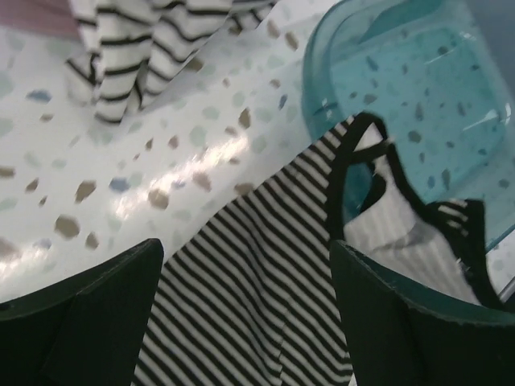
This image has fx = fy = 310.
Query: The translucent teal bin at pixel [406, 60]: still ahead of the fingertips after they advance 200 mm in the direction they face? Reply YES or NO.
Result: YES
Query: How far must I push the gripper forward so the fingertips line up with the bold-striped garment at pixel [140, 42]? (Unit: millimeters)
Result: 149 mm
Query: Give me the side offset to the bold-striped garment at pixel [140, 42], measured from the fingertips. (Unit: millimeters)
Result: 78 mm to the left
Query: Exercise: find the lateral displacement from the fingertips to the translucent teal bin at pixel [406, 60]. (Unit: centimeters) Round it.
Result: 19 cm to the right
